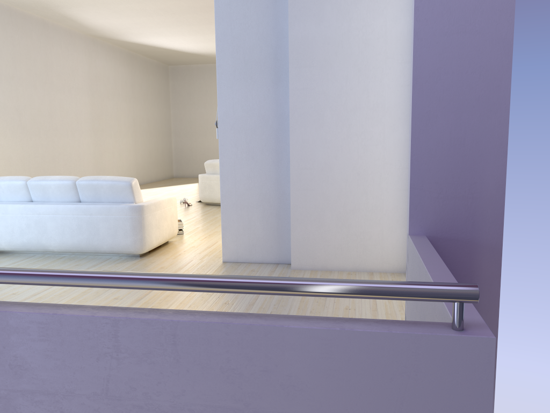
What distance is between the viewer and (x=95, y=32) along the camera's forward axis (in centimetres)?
1042

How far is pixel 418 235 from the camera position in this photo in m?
2.17

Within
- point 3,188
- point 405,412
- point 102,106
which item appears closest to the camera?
point 405,412

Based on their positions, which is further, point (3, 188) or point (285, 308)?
point (3, 188)

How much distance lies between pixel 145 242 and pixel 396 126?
2757mm

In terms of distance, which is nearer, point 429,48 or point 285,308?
point 429,48

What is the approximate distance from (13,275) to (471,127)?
1.82 m

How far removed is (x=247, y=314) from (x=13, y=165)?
8.55m

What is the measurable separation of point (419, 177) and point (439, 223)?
0.75 ft

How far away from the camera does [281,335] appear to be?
3.77 ft

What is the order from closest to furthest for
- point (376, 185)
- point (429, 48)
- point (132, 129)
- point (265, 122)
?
point (429, 48) < point (376, 185) < point (265, 122) < point (132, 129)

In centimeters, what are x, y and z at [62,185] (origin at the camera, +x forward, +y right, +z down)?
(506, -226, -23)

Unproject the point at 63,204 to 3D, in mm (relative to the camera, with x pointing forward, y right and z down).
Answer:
(5036, -2240, -26)

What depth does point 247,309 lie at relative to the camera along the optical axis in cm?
345

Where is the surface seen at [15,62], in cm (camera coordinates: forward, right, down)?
(844, -459, -255)

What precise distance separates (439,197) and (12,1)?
8.59 metres

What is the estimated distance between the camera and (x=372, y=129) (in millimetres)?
4176

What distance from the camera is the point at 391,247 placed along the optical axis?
14.1 feet

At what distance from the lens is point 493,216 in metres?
2.10

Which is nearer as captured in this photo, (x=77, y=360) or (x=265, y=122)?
(x=77, y=360)

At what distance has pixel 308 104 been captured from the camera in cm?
424

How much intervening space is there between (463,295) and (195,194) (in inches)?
389

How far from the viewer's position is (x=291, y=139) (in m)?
4.31
